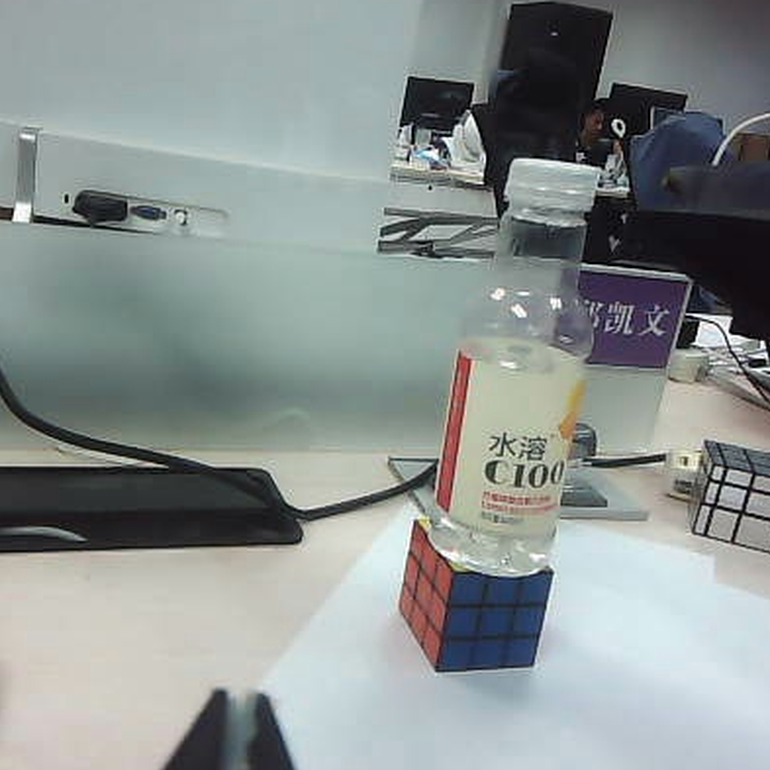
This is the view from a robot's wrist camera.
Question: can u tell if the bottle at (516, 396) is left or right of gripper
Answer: right

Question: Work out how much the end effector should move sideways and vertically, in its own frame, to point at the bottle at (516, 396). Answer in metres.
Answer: right by 0.096 metres, down by 0.143 metres

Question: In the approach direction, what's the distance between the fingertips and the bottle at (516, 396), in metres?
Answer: about 0.293 metres

